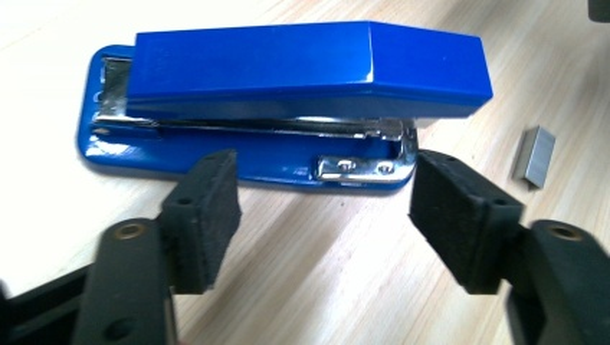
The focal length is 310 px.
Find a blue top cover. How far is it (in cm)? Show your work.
Pixel: (357, 68)
Opposite edges: (131, 71), (486, 69)
Span in the image = √((486 − 131)² + (71 − 69)²) = 355 px
Physical span ≈ 10.5 cm
Depth = focal length × physical span / span in the image = 310 × 10.5 / 355 = 9.2 cm
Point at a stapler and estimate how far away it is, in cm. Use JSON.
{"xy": [305, 95], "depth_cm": 8.8}
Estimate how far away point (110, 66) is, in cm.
11.2
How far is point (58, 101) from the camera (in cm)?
11.6
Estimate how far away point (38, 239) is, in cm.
10.3
